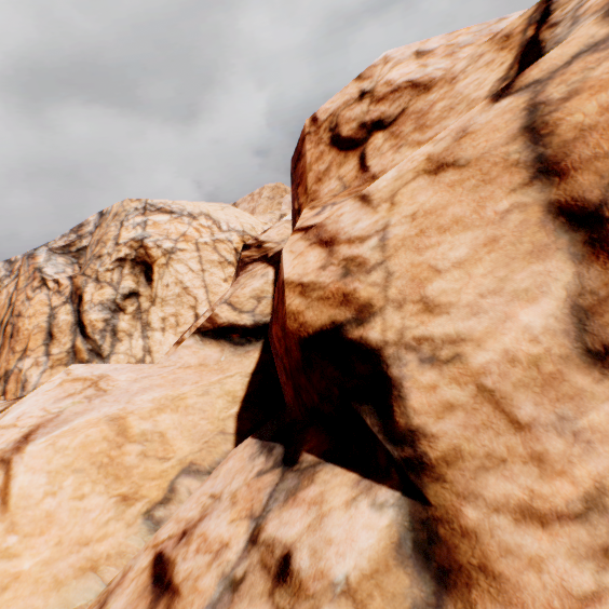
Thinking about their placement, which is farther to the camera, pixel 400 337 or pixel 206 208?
pixel 206 208

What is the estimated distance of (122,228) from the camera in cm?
1854

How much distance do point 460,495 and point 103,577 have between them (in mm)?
4122

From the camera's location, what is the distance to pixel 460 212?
2.72 m

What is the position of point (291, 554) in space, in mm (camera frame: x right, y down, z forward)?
(-91, 1601, 2238)

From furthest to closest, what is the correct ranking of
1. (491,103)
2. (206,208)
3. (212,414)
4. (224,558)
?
1. (206,208)
2. (212,414)
3. (491,103)
4. (224,558)

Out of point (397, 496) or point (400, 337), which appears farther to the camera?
point (400, 337)

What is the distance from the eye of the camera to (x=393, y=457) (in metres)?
2.38

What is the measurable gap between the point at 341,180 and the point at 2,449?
253 inches

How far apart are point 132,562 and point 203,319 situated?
23.3ft

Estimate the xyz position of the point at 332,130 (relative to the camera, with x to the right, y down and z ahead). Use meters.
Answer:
(0.48, -3.15, 6.21)

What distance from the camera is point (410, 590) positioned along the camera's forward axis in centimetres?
195

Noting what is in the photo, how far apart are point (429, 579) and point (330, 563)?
55cm

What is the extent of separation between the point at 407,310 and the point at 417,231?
2.23 ft

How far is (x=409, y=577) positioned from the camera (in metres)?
1.98

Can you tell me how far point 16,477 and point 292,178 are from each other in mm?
6692

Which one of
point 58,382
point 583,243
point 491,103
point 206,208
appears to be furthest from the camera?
point 206,208

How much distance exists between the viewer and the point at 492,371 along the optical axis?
224cm

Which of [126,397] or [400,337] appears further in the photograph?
[126,397]

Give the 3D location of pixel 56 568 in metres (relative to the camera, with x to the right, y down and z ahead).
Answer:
(-2.82, 2.99, 3.85)

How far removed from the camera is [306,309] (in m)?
3.18

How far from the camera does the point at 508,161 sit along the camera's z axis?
267 centimetres

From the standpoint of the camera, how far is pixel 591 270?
2.17 m
